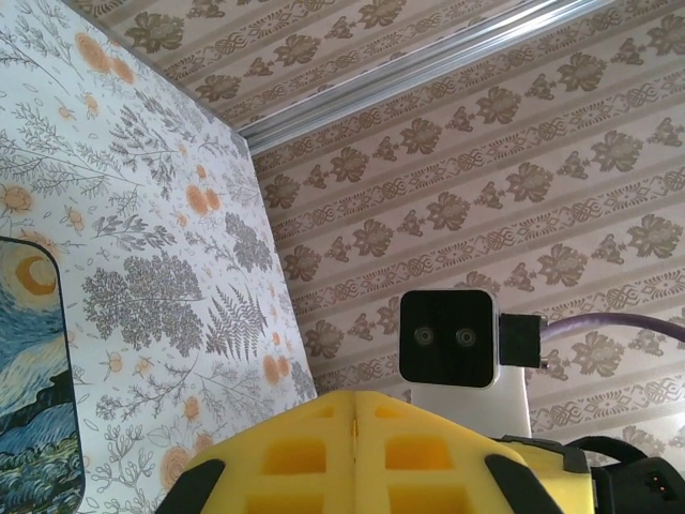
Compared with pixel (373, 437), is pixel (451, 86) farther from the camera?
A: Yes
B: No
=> A
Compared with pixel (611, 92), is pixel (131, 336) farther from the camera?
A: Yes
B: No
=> B
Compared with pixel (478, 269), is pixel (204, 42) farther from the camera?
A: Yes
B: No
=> B
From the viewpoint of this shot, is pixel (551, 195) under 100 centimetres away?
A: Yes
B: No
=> A
